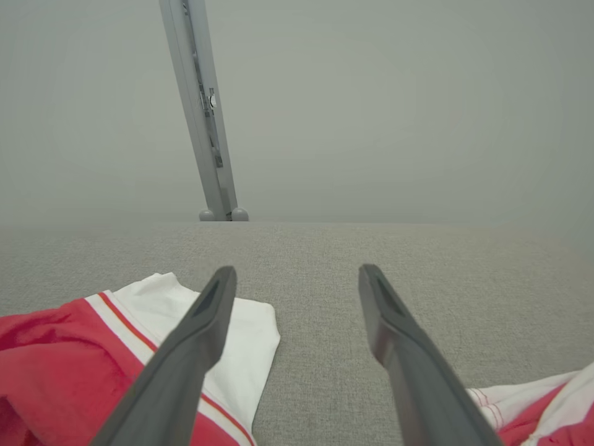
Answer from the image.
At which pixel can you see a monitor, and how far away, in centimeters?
I can't see the monitor here.
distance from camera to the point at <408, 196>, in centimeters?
~68.4 centimetres.
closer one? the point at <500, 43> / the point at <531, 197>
The point at <500, 43>.
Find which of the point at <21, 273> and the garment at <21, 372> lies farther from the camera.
The point at <21, 273>.
